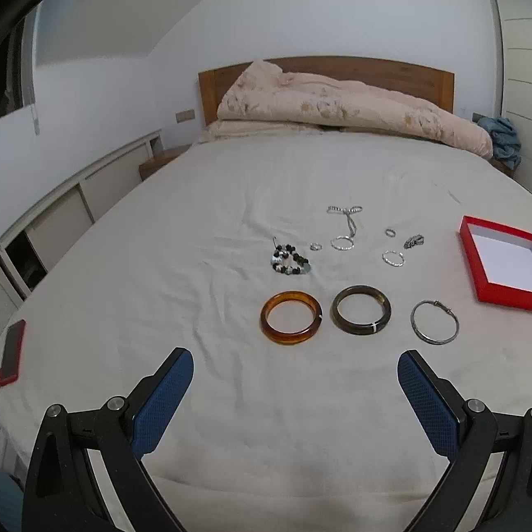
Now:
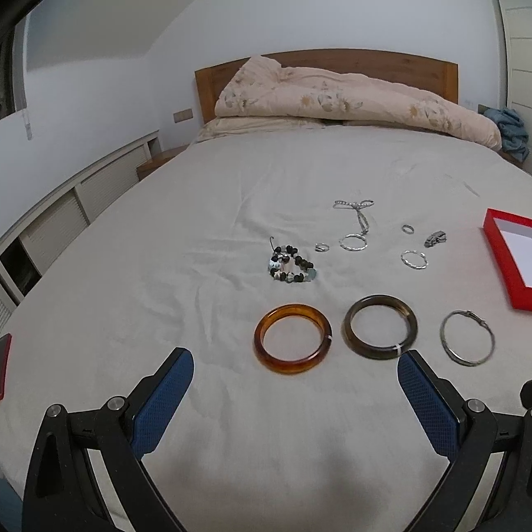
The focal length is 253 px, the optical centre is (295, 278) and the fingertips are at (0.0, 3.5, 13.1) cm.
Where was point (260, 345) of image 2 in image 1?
[265, 322]
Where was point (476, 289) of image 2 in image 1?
[447, 284]
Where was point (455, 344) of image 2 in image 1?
[423, 326]
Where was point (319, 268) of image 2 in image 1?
[313, 263]
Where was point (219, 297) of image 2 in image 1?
[230, 285]
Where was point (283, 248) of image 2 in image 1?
[283, 246]
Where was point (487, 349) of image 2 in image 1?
[451, 332]
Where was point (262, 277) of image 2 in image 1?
[265, 270]
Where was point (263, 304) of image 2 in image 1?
[267, 291]
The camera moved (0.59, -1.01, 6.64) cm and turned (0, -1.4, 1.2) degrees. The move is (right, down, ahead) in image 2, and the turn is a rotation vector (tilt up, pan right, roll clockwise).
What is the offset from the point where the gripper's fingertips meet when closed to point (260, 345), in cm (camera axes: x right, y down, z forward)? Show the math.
Same point in image 1: (265, 322)
Lens distortion: small
Corrected for the turn = (265, 322) rotated by (0, 1.4, -1.2) degrees = (272, 322)
Disparity in y = 322 - 345 = -23 px
Pixels from centre = 322 - 278 = 44 px
Depth = (focal length × move down - pixels from centre × move ahead) / disparity = (253 × (-1.01) - 44 × 6.64) / (-23) = (-255.53 - 292.16) / (-23) = -547.69 / (-23) = 23.8 cm
Right of the camera ≈ -3.4 cm
Down from the camera ≈ 6.6 cm
From the fingertips = (right, down, depth) - fingertips = (-3.4, 6.6, 23.8) - (0.0, 3.5, 13.1) = (-3.4, 3.1, 10.7) cm
Is that point where the fingertips would close? no
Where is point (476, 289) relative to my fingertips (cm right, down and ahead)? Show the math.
Same point in image 1: (447, 284)
Lens distortion: too large to triangulate
Depth by eye ≈ 26.3 cm
Right of the camera ≈ 23.2 cm
Down from the camera ≈ 1.5 cm
From the fingertips = (right, down, depth) - fingertips = (23.2, 1.5, 26.3) - (0.0, 3.5, 13.1) = (23.2, -2.0, 13.2) cm
Is that point where the fingertips would close? no
